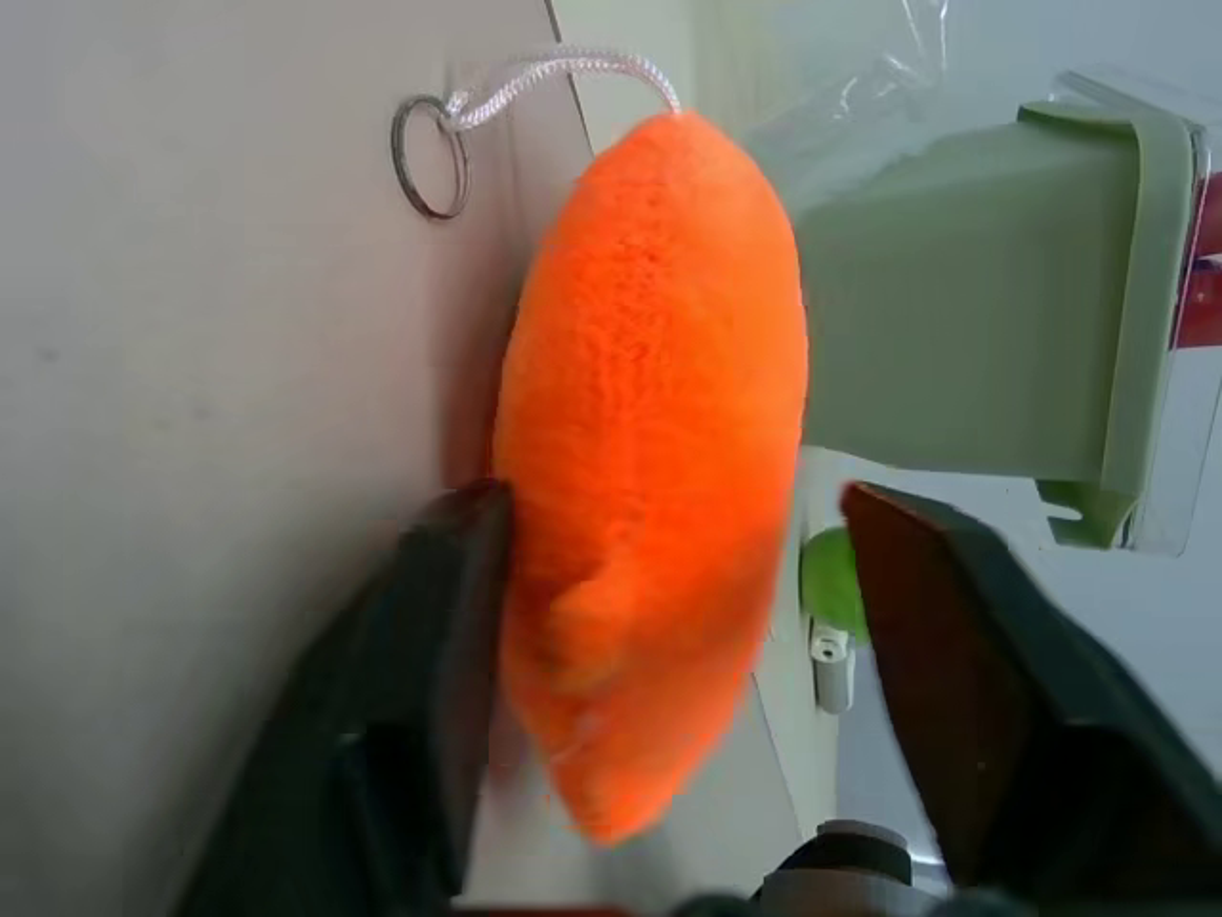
Would you mind estimating how wide the toy @ (648, 440) is?
~42 millimeters
How long is the toy @ (648, 440) in actual size?
~102 millimeters
Work out how far the toy @ (648, 440) is from the camera's viewpoint.
~92 millimeters
